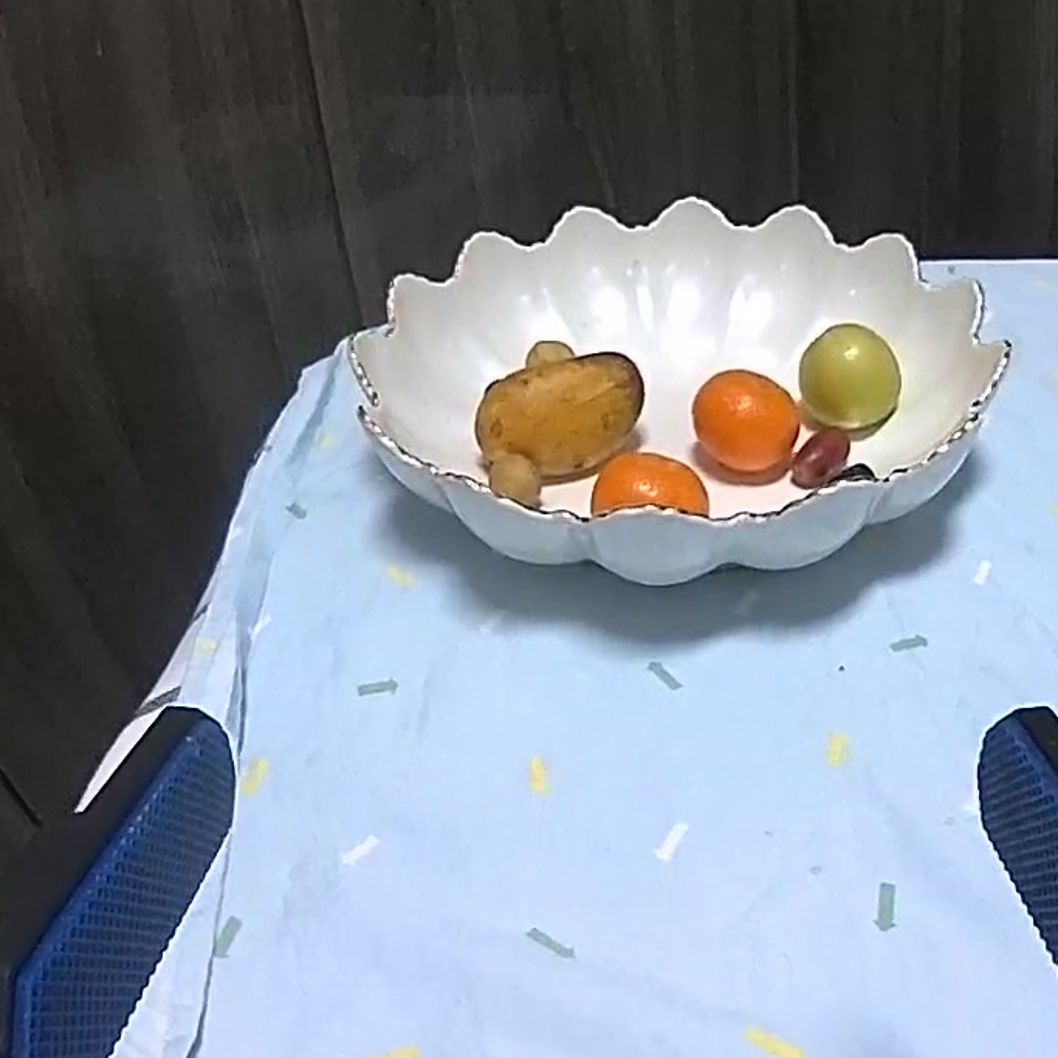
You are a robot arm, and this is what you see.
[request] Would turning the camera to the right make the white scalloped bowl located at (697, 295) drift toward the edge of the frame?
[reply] no
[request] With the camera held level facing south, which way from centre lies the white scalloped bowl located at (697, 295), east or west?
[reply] west
